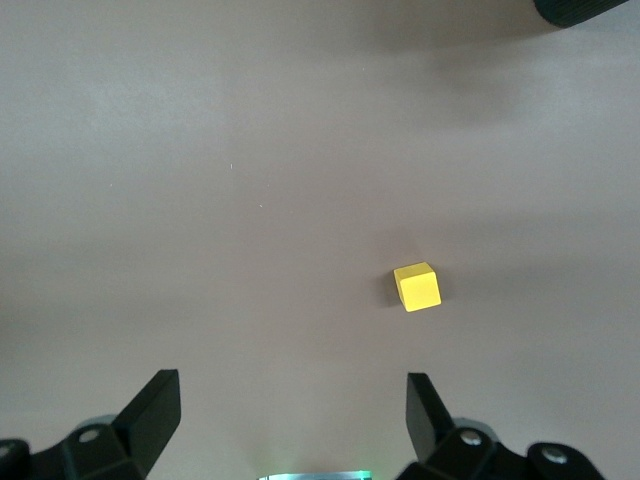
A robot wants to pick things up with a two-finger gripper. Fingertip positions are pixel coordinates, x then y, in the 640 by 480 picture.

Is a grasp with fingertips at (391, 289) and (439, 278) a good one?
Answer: Yes

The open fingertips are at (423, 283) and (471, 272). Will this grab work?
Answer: No

